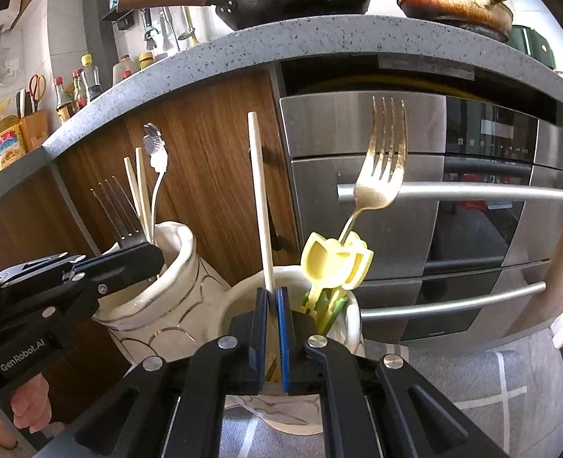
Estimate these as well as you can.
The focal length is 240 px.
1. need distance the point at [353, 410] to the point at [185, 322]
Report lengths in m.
The distance is about 0.096 m.
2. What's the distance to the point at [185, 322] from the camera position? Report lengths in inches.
The depth is 4.4 in.
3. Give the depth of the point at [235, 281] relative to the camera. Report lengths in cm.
About 41.6 cm.
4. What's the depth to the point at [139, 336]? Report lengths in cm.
Estimated at 10.1 cm.
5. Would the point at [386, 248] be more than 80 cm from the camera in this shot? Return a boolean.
False
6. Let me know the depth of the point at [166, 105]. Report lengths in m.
It's 0.251 m away.
